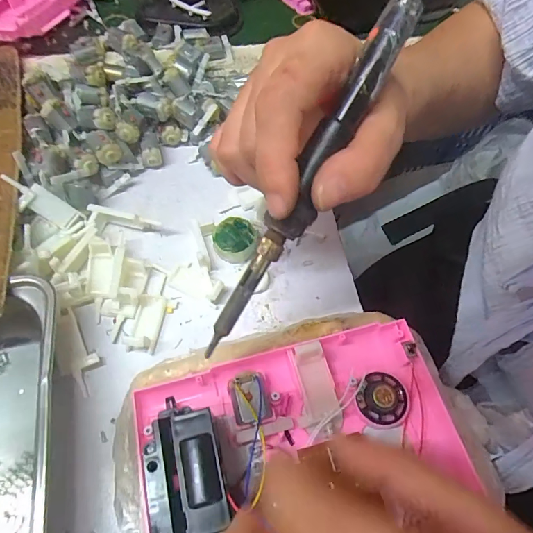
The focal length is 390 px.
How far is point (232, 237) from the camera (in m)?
0.295
